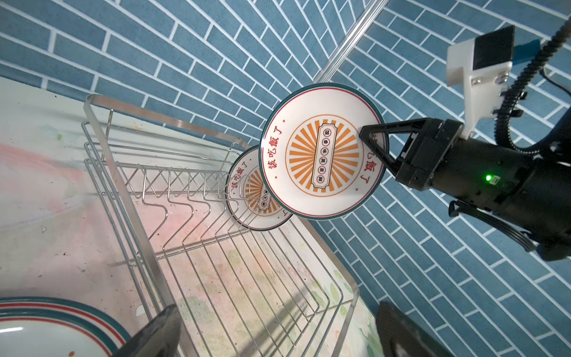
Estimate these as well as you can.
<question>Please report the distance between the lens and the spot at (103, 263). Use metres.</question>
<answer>0.225 metres.</answer>
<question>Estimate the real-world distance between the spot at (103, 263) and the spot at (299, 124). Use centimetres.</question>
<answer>29.5 centimetres.</answer>
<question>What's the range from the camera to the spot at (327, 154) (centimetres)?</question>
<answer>29.1 centimetres.</answer>
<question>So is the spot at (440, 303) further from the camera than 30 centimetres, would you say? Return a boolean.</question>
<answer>True</answer>
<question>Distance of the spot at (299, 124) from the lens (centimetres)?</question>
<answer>28.6 centimetres.</answer>
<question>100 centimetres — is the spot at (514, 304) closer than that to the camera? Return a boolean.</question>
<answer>True</answer>
